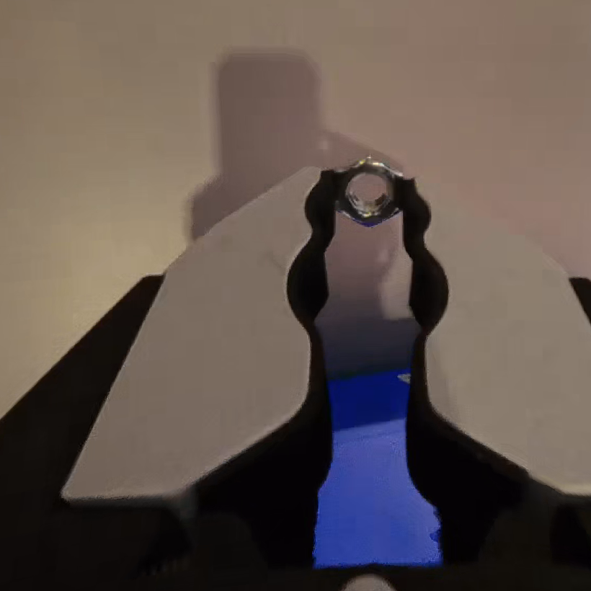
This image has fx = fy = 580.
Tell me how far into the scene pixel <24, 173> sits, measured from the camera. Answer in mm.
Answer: The camera is 280 millimeters from pixel <24, 173>.
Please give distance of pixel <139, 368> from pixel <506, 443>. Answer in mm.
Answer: 49 millimeters or so.
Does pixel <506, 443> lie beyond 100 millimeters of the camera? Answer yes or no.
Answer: no
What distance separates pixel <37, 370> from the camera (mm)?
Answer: Looks like 295 millimeters.
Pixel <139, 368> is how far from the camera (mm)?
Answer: Approximately 85 millimeters.
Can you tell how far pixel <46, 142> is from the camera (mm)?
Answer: Looks like 279 millimeters.
